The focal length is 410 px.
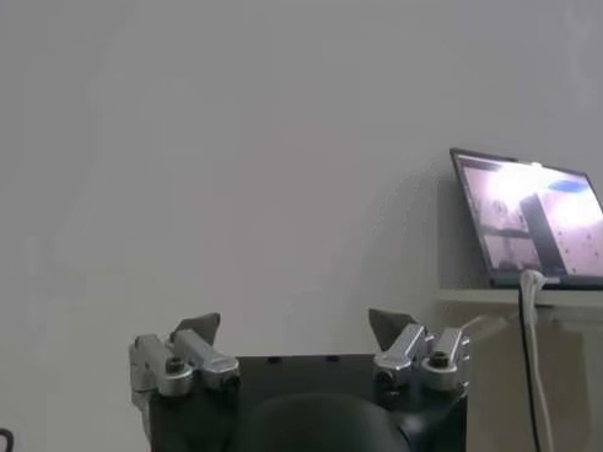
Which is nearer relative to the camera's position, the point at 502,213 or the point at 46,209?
the point at 46,209

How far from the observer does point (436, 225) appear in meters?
0.653

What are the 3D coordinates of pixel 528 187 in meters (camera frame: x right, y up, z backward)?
(0.384, 0.065, -0.698)

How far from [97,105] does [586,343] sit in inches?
27.06

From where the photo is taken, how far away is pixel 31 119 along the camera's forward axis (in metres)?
0.471

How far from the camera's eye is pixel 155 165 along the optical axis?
51.6 cm

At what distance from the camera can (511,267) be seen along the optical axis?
1.961 ft

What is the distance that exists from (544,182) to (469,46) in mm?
274

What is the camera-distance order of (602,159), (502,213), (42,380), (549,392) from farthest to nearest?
1. (602,159)
2. (502,213)
3. (549,392)
4. (42,380)

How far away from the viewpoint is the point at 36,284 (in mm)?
457

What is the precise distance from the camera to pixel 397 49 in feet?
2.205

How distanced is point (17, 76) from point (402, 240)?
556mm

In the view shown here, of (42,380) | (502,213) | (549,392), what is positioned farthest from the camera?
(502,213)

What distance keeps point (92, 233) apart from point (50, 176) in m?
0.084

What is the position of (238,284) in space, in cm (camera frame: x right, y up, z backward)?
(-8.4, -7.8, -53.6)

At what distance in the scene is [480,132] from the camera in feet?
2.343

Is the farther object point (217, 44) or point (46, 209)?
point (217, 44)

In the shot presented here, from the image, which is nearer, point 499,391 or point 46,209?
point 46,209

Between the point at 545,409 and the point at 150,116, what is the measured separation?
573 millimetres

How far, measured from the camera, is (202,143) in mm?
541

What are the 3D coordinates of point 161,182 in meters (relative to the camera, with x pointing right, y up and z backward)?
(-0.181, 0.056, -0.516)

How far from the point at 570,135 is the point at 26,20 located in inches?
35.68

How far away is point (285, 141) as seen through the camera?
0.584 m
